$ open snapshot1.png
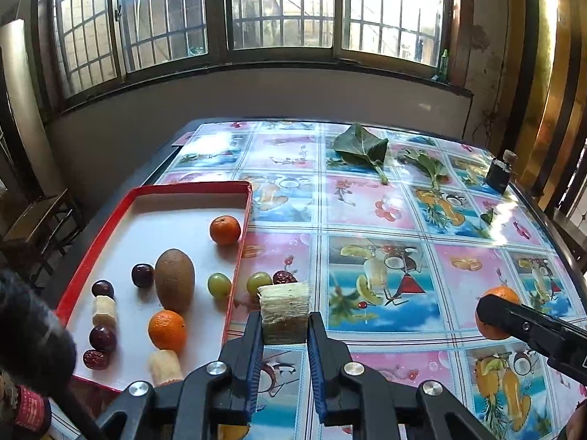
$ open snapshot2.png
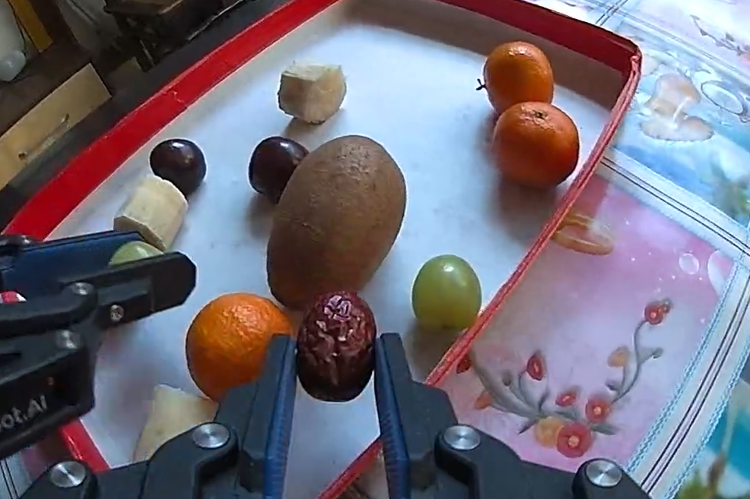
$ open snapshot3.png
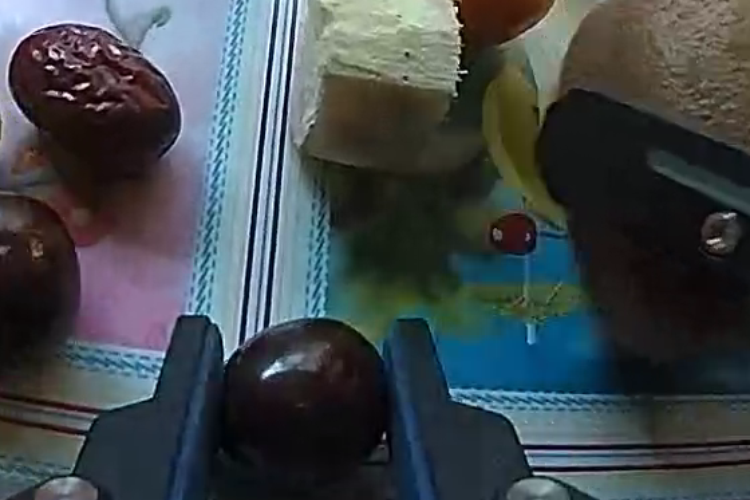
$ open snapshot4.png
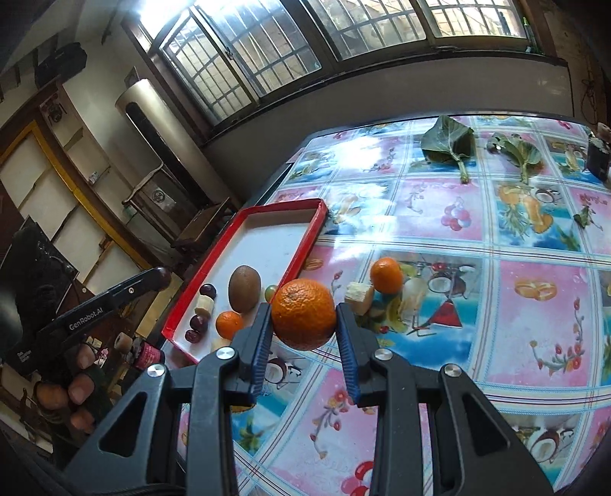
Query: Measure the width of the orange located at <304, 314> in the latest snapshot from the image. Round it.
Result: 1 in
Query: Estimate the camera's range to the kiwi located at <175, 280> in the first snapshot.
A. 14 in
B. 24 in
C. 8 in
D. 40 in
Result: C.
